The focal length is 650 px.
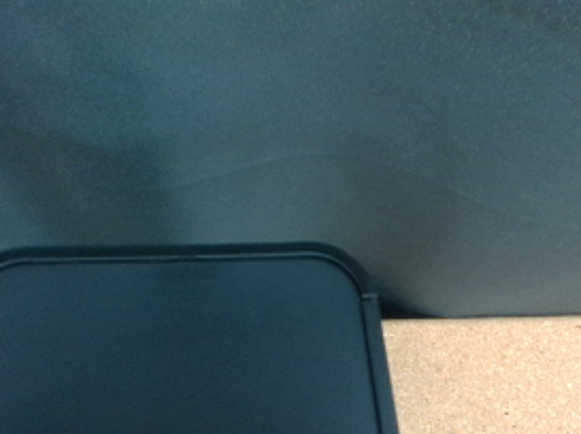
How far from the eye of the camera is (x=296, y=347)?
18.2cm

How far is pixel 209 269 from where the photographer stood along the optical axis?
0.624 ft

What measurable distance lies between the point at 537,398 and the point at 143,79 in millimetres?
394

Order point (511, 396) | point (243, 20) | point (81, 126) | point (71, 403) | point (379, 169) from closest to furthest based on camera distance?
point (71, 403), point (243, 20), point (81, 126), point (379, 169), point (511, 396)

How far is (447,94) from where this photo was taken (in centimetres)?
28.8

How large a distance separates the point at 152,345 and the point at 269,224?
0.229 metres

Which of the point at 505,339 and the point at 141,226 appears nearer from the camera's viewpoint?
the point at 141,226

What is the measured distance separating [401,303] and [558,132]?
0.813 feet

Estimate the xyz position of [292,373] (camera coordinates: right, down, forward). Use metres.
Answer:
(0.001, 0.043, 0.178)

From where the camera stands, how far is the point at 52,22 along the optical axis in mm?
232

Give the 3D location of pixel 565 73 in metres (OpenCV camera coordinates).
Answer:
(0.108, -0.057, 0.258)

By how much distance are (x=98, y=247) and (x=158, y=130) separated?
0.379 ft

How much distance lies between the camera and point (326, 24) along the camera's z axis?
10.22 inches

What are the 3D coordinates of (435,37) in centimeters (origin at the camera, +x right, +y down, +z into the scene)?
(5.8, -7.2, 26.1)

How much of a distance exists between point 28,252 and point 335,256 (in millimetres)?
88

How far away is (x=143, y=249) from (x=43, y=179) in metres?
0.167

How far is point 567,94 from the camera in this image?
0.267 m

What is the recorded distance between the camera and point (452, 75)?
27.8cm

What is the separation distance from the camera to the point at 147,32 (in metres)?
0.243

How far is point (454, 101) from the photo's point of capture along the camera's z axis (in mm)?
291

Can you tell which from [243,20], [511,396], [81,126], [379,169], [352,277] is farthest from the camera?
[511,396]

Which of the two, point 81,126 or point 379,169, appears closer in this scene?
point 81,126
